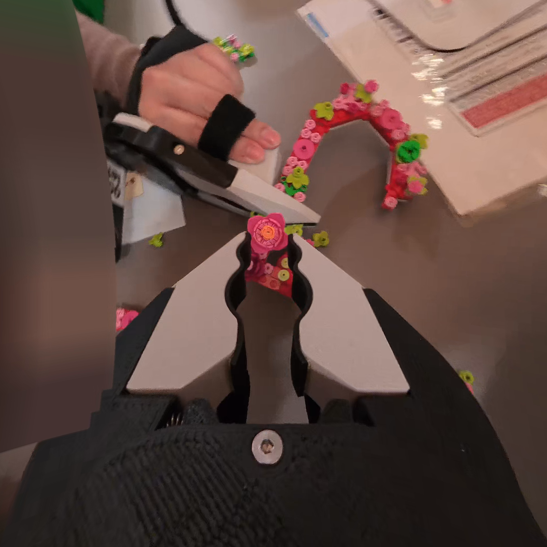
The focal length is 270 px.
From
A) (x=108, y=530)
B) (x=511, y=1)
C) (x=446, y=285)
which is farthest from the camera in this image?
(x=511, y=1)

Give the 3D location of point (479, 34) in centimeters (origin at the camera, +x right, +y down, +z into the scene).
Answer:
(18.1, -21.2, 22.9)

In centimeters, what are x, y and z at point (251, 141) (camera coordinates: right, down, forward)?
(-1.5, -9.0, 17.6)

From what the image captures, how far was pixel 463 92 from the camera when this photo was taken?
22.3 cm

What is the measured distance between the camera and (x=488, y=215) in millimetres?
201

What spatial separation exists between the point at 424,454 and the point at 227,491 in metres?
0.035

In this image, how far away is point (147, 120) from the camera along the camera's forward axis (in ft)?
0.567

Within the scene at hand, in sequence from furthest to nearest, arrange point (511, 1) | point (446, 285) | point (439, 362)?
point (511, 1)
point (446, 285)
point (439, 362)

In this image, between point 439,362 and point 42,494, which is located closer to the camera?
point 42,494

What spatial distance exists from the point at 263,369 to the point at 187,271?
0.104m

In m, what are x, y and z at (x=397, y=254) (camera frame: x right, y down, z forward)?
(0.095, -0.016, 0.208)

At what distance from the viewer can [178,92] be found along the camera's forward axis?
167mm

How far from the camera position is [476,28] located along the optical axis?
0.231m

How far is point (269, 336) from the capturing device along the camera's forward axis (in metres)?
0.213

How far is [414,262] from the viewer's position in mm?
204

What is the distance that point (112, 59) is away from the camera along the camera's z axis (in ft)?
0.725

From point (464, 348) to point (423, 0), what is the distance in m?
0.315

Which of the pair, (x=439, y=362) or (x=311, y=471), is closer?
(x=311, y=471)

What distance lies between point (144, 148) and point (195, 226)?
0.092 m

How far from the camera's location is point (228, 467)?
0.049 metres

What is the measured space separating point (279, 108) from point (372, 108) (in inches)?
3.89

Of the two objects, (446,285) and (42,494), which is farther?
(446,285)

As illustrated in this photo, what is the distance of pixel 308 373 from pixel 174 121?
17.6 cm
